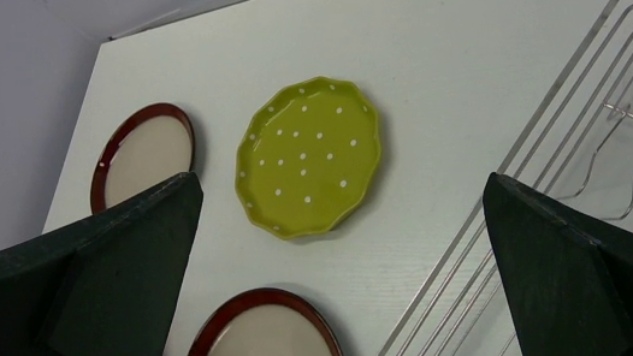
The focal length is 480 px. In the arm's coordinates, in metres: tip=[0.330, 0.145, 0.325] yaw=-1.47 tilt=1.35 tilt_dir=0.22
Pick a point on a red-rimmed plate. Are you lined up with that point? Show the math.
Red-rimmed plate: at (266, 350)
Going straight down, the gripper lands at: (517, 292)
Offset right in the image ≈ -0.259 m
Offset up in the image ≈ -0.045 m
Image right, in the arm's axes = (cos(yaw), sin(yaw)) = (cos(-1.47), sin(-1.47)) = (0.101, -0.995)
Image up, in the arm's axes = (-sin(yaw), cos(yaw)) = (0.995, 0.101)
Move = offset right * image right + offset up * image up = -0.259 * (0.101, -0.995) + (-0.045) * (0.995, 0.101) = (-0.071, 0.253) m
New position = tip + move = (0.330, 0.145) + (-0.071, 0.253) = (0.259, 0.398) m
Length of the move = sqrt((-0.071)^2 + 0.253^2) = 0.263 m
Lined up (within 0.02 m)? 0.263 >= 0.02, so no
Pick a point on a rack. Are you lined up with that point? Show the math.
Rack: at (625, 142)
Going straight down, the gripper lands at: (517, 292)
Offset right in the image ≈ 0.110 m
Offset up in the image ≈ 0.118 m
Image right, in the arm's axes = (cos(yaw), sin(yaw)) = (cos(-1.47), sin(-1.47)) = (0.101, -0.995)
Image up, in the arm's axes = (-sin(yaw), cos(yaw)) = (0.995, 0.101)
Move = offset right * image right + offset up * image up = 0.110 * (0.101, -0.995) + 0.118 * (0.995, 0.101) = (0.129, -0.098) m
New position = tip + move = (0.330, 0.145) + (0.129, -0.098) = (0.459, 0.047) m
Length of the move = sqrt(0.129^2 + (-0.098)^2) = 0.162 m
Lined up (within 0.02 m)? 0.162 >= 0.02, so no
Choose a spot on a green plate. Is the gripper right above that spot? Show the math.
Green plate: at (309, 149)
Going straight down, the gripper lands at: (517, 292)
Offset right in the image ≈ -0.208 m
Offset up in the image ≈ 0.170 m
Image right, in the arm's axes = (cos(yaw), sin(yaw)) = (cos(-1.47), sin(-1.47)) = (0.101, -0.995)
Image up, in the arm's axes = (-sin(yaw), cos(yaw)) = (0.995, 0.101)
Move = offset right * image right + offset up * image up = -0.208 * (0.101, -0.995) + 0.170 * (0.995, 0.101) = (0.148, 0.224) m
New position = tip + move = (0.330, 0.145) + (0.148, 0.224) = (0.478, 0.369) m
Length of the move = sqrt(0.148^2 + 0.224^2) = 0.268 m
Lined up (within 0.02 m)? 0.268 >= 0.02, so no
